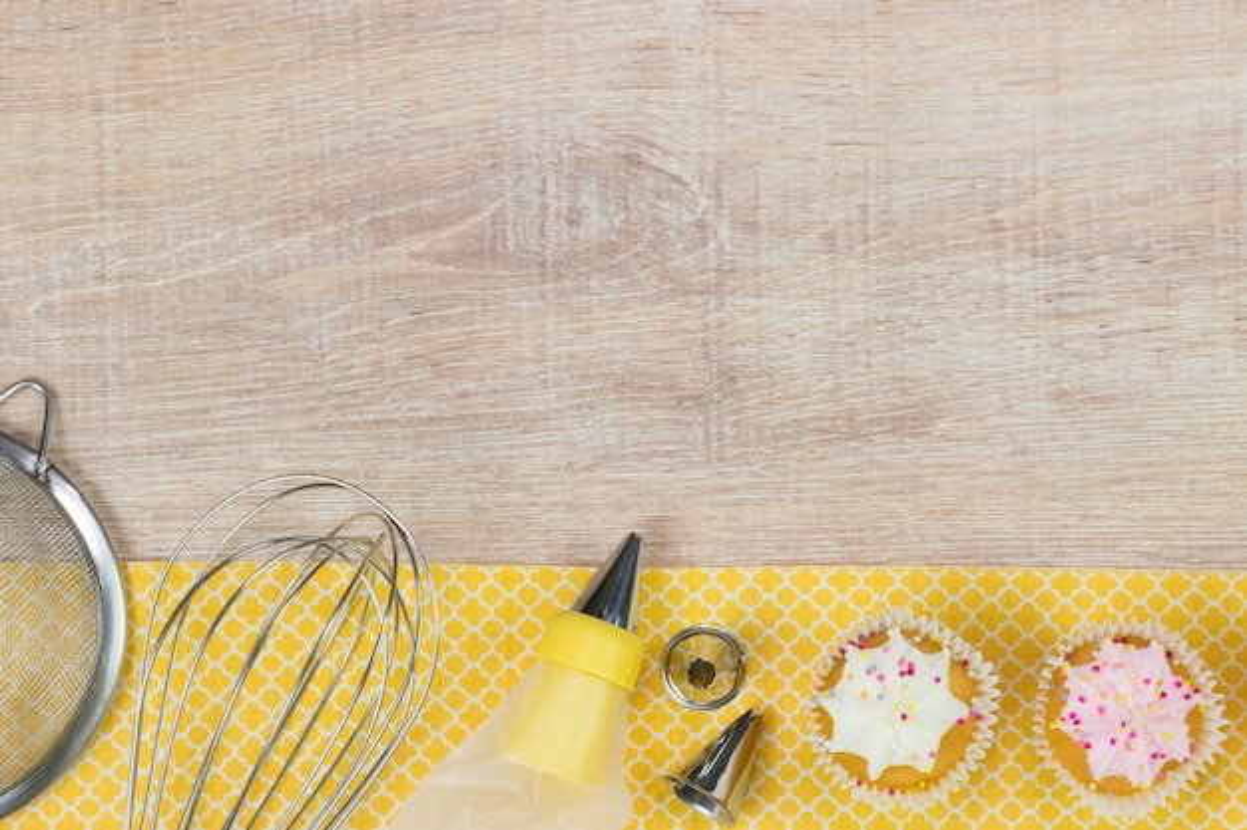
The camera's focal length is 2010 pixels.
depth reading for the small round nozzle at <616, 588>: 56.8 centimetres
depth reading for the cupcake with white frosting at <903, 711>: 55.2 centimetres
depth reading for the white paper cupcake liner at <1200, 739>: 56.6 centimetres
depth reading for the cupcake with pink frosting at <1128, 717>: 54.9 centimetres
